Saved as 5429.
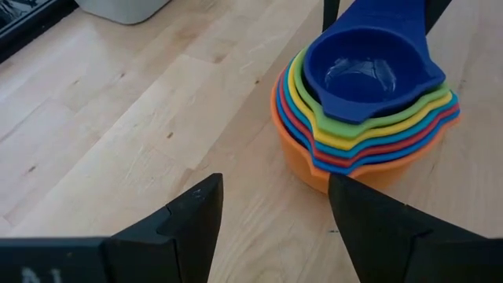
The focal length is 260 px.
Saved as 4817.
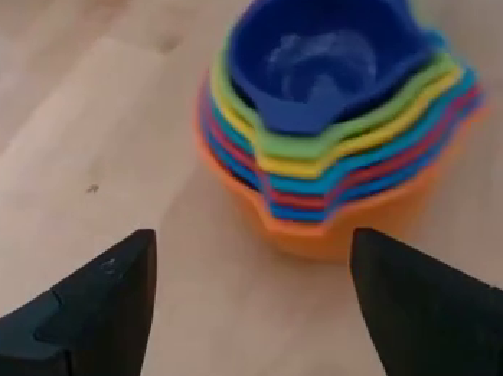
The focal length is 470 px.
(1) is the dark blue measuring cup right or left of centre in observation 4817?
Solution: Right
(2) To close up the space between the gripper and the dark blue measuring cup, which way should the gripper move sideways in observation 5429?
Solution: Right
